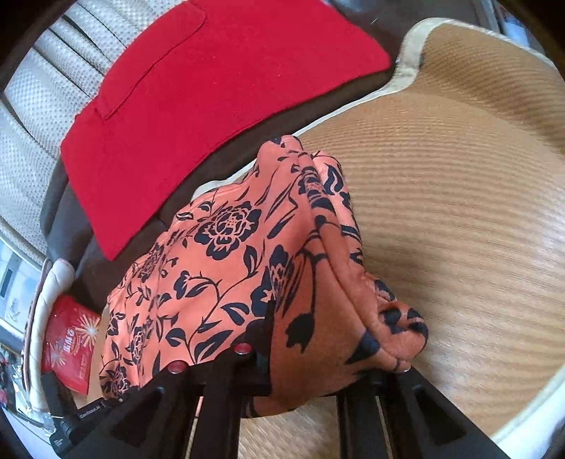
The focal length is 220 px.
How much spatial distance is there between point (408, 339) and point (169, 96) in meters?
0.495

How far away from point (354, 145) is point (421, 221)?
0.144 metres

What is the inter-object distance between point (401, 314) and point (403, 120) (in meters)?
0.263

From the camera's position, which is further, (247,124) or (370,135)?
(247,124)

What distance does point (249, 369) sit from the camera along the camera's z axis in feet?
0.256

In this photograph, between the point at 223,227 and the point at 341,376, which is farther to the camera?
the point at 223,227

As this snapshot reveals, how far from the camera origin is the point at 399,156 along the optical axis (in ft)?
0.616

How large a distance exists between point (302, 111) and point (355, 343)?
0.423 metres

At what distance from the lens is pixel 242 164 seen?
419 millimetres

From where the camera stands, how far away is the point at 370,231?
6.41 inches

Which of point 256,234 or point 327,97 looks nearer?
point 256,234

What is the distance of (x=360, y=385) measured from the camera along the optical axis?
0.205 ft

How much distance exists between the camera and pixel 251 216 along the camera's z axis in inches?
6.96

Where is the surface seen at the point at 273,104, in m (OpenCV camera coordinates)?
(-0.021, -0.268, 0.356)

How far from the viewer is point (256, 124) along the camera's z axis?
1.229 feet

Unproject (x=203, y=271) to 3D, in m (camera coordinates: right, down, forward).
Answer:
(-0.068, 0.023, 0.174)

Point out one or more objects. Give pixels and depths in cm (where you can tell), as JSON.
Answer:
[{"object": "floral garment", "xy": [230, 247], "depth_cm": 17.3}, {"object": "red printed packet", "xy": [71, 335]}, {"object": "woven mat", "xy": [459, 211]}, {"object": "red cloth", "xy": [211, 88], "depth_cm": 31.9}]

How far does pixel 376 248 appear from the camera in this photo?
0.498ft
